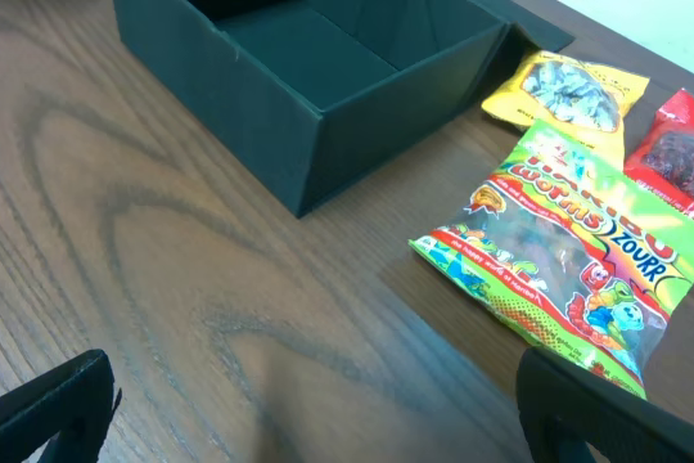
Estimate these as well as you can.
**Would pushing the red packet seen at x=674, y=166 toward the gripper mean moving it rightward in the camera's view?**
no

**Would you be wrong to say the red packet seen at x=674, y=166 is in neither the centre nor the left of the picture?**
no

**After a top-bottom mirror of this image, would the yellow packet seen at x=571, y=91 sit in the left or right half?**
right

